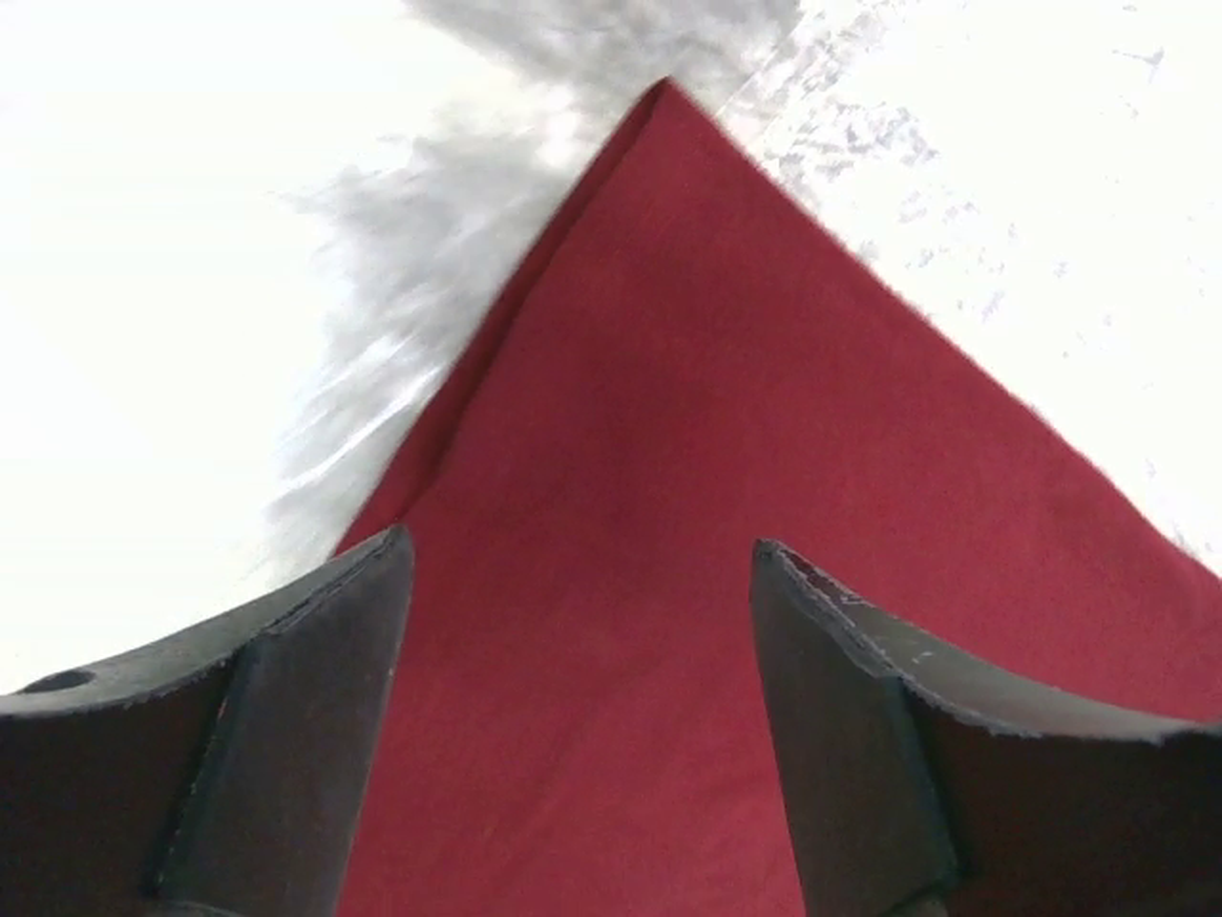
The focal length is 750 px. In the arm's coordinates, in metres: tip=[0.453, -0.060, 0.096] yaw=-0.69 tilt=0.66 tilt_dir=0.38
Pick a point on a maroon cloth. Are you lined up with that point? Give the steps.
Maroon cloth: pixel (690, 383)
Where the gripper would land if it went straight down: (496, 442)
Offset right in the picture ≈ 0.060 m
Offset up in the picture ≈ 0.015 m
Picture right, in the arm's axes = (cos(yaw), sin(yaw)) = (cos(-0.69), sin(-0.69)) = (0.771, -0.637)
Picture up, in the arm's axes = (-sin(yaw), cos(yaw)) = (0.637, 0.771)
Move = offset right × picture right + offset up × picture up = 0.060 × (0.771, -0.637) + 0.015 × (0.637, 0.771) = (0.056, -0.027) m
Target = tip + move = (0.453, -0.060) + (0.056, -0.027) = (0.509, -0.087) m
Length of the move = √(0.056² + (-0.027)²) = 0.062 m
Lined up (within 0.02 m)? 0.062 ≥ 0.02, so no
